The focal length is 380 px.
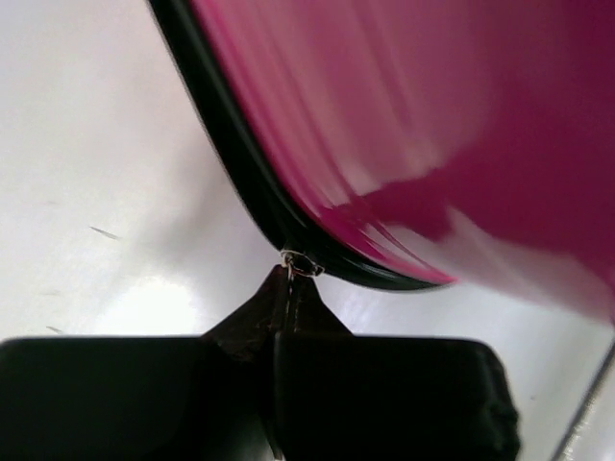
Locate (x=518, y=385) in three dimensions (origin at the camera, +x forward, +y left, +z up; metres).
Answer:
(0.295, -0.166, -0.120)

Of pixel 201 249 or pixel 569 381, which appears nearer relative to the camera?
pixel 201 249

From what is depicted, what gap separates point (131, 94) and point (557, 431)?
0.403 metres

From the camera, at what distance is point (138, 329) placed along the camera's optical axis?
0.229m

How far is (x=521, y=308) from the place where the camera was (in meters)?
0.288

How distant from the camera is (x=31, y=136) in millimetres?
209

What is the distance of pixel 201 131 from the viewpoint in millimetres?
228

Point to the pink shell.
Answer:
(462, 115)

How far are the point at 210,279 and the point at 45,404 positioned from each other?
21.0 cm

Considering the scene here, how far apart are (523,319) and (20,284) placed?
0.342 metres

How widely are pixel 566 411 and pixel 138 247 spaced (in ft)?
1.157

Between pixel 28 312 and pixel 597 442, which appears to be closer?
pixel 28 312

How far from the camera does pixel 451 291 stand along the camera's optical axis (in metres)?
0.274

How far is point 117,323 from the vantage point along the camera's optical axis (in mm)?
226

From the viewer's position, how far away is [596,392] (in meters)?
0.311

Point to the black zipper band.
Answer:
(240, 162)

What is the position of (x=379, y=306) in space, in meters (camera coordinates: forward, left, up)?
(0.263, -0.050, -0.051)

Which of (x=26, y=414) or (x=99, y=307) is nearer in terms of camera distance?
(x=26, y=414)

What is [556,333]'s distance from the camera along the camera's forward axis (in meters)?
0.298
